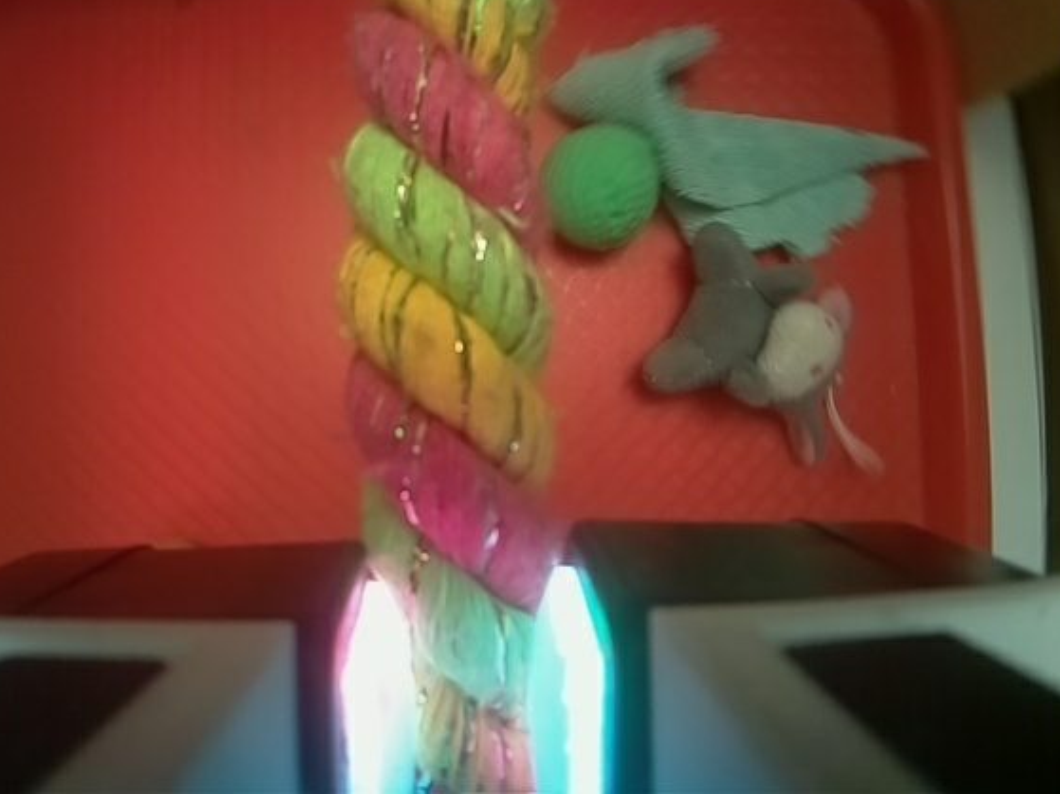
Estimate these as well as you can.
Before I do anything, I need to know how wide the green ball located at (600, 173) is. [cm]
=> Somewhere near 3.6 centimeters.
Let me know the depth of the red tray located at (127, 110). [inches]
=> I'd estimate 9.4 inches.
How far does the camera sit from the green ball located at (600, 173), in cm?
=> Somewhere near 19.3 centimeters.
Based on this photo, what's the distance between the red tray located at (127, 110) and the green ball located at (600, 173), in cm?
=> Roughly 18.3 centimeters.
